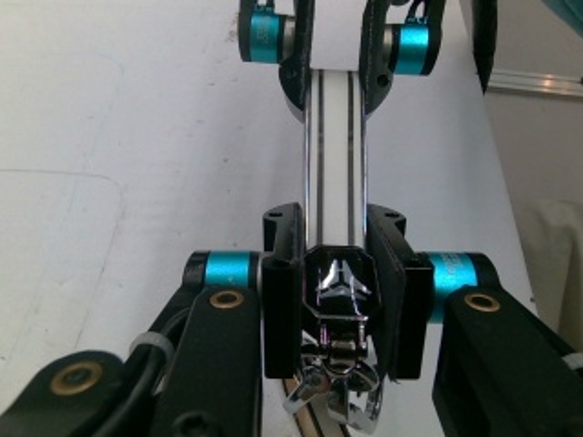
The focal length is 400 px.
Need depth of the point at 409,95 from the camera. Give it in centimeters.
32cm.
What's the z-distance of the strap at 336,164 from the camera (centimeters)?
10cm, roughly.
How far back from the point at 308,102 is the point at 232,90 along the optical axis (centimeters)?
About 22cm further away.
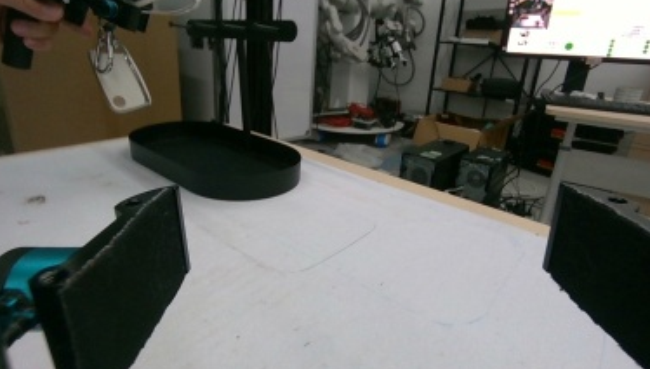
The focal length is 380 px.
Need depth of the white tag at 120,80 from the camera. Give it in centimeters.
38cm.
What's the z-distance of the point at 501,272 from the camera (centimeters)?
33cm, roughly.
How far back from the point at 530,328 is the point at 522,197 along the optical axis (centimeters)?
About 175cm further away.
